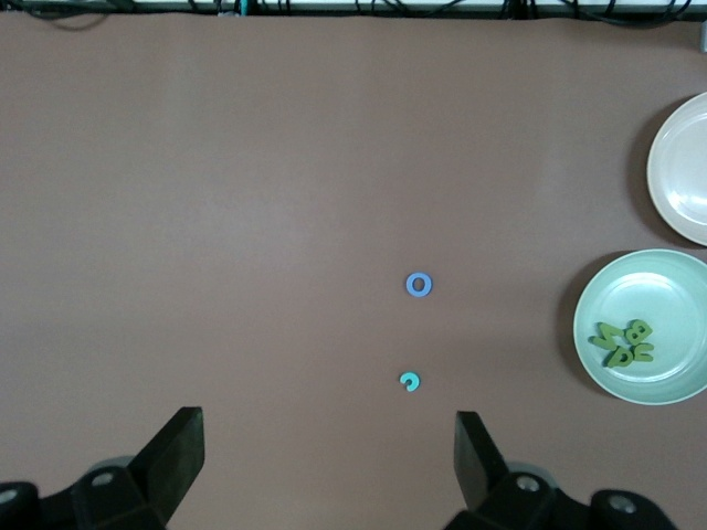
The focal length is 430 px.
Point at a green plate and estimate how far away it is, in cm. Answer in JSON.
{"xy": [656, 287], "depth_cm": 55.2}
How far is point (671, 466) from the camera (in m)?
0.56
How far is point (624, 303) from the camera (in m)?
0.56
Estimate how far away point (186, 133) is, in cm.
58.5
